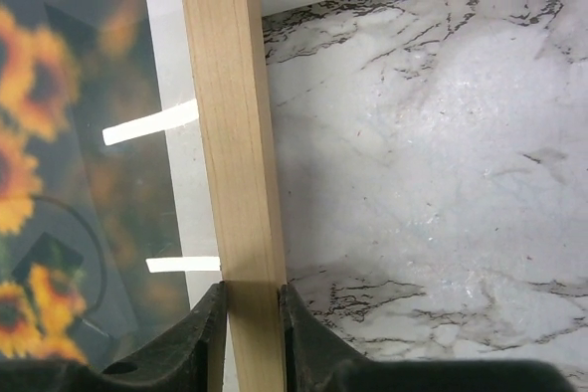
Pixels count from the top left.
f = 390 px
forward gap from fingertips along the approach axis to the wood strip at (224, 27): 5cm
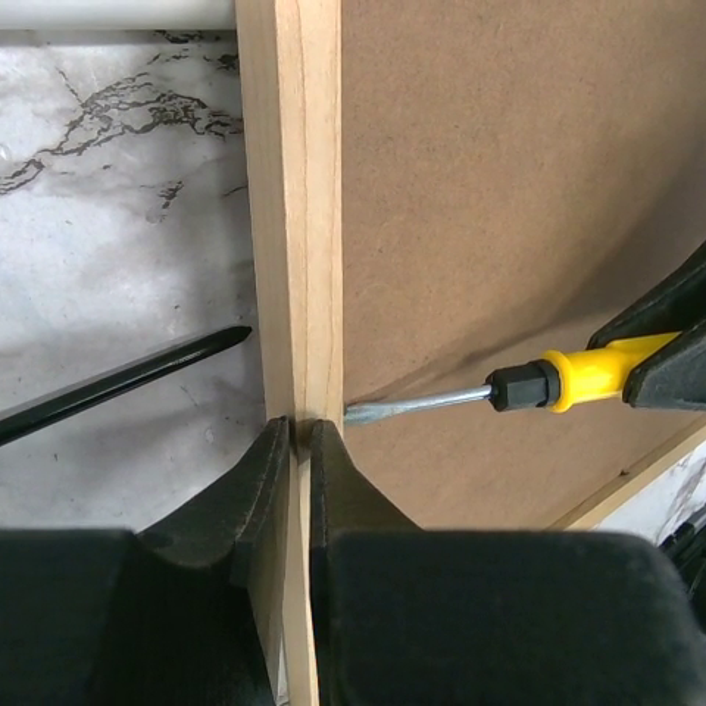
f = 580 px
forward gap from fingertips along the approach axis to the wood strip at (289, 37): 4cm
